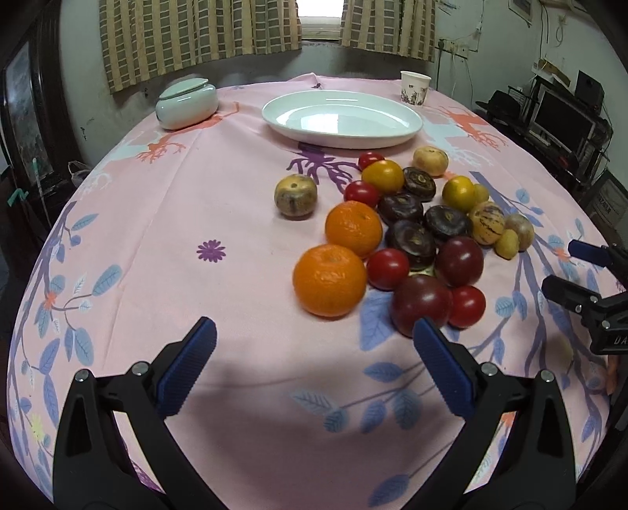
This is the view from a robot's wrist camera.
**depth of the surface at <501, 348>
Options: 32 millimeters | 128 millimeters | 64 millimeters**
128 millimeters

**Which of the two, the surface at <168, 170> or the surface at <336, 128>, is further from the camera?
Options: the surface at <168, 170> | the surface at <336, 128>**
the surface at <336, 128>

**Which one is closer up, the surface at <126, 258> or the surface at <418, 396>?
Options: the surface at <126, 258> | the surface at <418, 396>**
the surface at <418, 396>

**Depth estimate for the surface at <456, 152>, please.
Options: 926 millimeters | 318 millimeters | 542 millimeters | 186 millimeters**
318 millimeters

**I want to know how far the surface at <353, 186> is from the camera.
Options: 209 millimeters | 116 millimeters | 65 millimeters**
209 millimeters

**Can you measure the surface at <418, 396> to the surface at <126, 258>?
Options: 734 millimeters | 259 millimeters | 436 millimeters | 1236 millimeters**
259 millimeters

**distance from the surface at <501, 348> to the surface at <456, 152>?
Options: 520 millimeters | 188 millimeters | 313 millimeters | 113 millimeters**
313 millimeters

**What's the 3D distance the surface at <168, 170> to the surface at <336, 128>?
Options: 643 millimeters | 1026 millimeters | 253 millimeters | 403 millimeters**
253 millimeters

